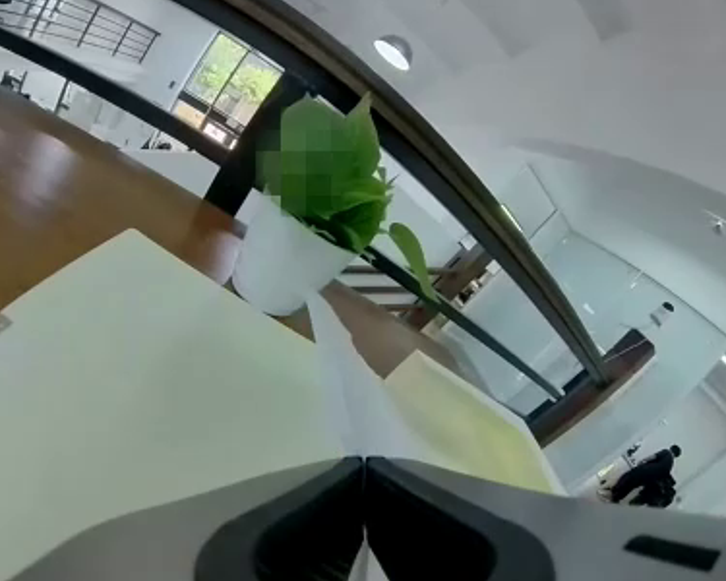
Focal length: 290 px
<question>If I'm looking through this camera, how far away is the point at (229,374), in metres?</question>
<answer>Approx. 0.19 metres.</answer>
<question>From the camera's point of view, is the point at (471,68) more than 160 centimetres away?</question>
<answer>Yes.</answer>
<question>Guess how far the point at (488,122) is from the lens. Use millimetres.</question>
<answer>Approx. 2999 millimetres.</answer>
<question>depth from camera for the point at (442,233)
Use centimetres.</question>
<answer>Approx. 234 centimetres.</answer>
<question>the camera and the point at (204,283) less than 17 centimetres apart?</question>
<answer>No.</answer>
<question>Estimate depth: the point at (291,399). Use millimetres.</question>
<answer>Approx. 210 millimetres.</answer>
